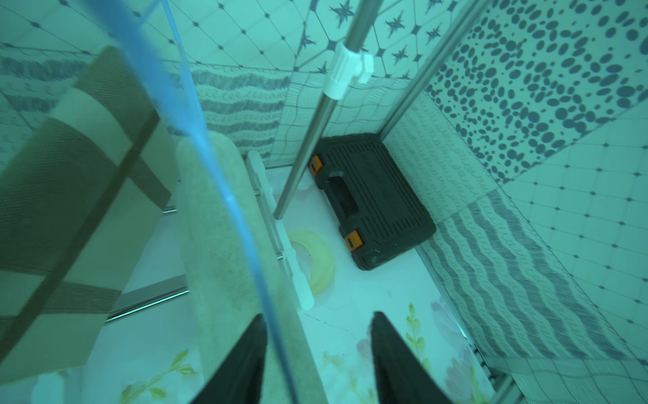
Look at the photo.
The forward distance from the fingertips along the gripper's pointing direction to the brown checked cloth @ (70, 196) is 12.5 cm.
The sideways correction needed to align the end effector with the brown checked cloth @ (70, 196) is 23.0 cm left.
